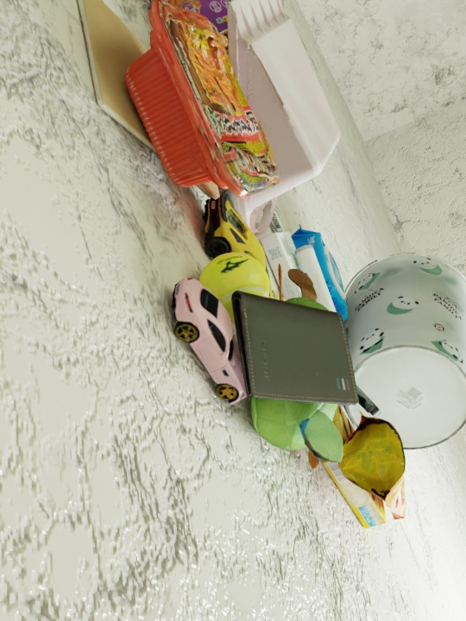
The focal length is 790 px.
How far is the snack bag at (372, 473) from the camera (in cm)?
93.7
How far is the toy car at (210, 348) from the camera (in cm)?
67.1
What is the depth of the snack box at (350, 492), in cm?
98.1
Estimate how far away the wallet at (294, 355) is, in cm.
69.9
